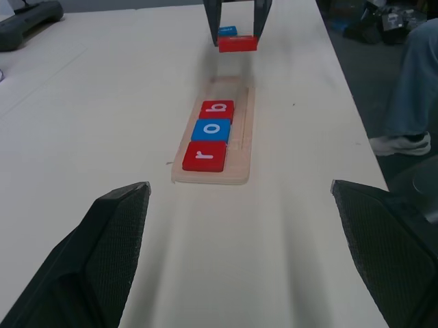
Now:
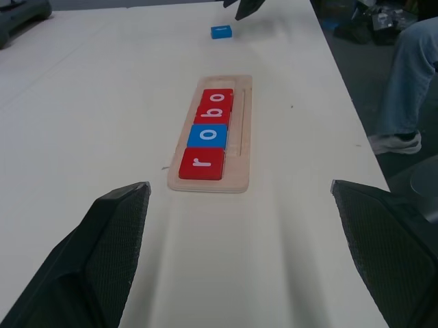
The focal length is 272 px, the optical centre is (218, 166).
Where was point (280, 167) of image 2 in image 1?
[280, 160]
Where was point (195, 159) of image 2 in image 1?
[198, 152]
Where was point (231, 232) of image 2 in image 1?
[231, 221]
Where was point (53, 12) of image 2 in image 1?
[65, 14]
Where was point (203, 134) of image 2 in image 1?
[207, 128]
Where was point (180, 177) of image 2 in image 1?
[183, 168]
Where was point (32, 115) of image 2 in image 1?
[44, 111]
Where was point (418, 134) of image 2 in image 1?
[427, 135]
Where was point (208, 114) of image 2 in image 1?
[212, 109]
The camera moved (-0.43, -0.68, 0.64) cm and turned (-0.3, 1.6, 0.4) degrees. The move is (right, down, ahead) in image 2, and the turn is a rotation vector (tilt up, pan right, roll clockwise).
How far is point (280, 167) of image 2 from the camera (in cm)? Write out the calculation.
Same point in image 1: (280, 160)
Lens distortion: small
Corrected for the turn = (280, 160) rotated by (0.3, -1.6, -0.4) degrees = (272, 158)
Disparity in y = 158 - 167 = -9 px, too small to triangulate
Depth ≈ 20.5 cm
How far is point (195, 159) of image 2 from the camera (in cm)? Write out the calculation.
Same point in image 1: (198, 152)
Lens distortion: small
Corrected for the turn = (198, 152) rotated by (0.3, -1.6, -0.4) degrees = (190, 151)
Disparity in y = 151 - 159 = -8 px, too small to triangulate
Depth ≈ 20.5 cm
